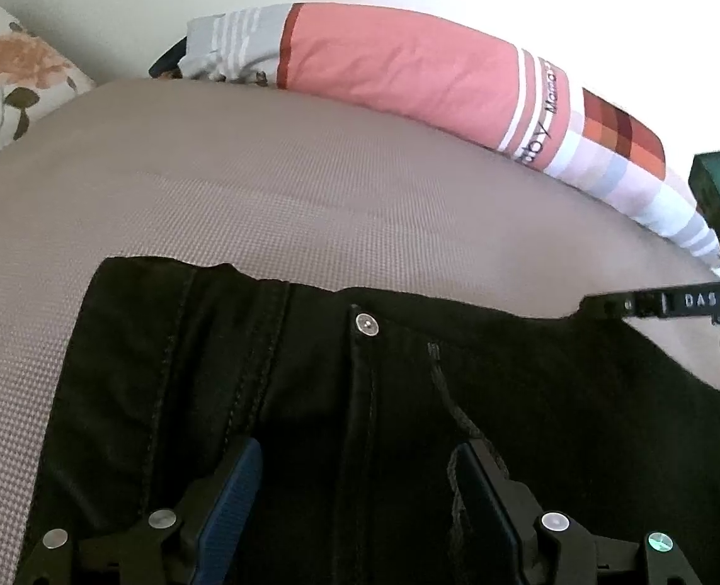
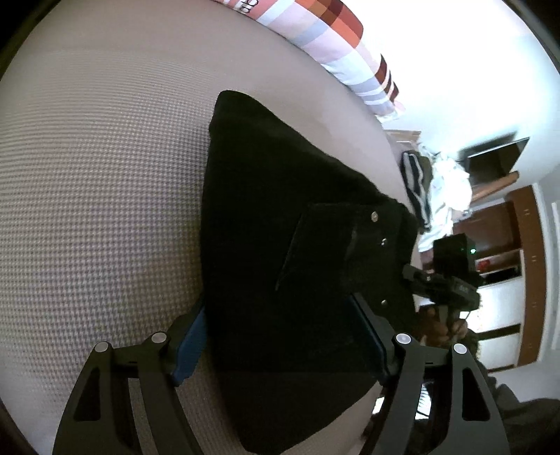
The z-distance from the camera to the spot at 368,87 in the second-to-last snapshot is 43.2cm.
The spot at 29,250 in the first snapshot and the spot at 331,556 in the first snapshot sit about 23.3cm from each other.
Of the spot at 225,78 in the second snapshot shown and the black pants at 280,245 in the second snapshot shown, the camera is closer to the black pants at 280,245 in the second snapshot shown.
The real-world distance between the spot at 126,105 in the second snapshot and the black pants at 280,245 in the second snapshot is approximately 14.0cm.
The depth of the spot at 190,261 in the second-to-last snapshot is 19.5cm.
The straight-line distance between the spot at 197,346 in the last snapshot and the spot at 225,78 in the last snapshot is 22.0cm.
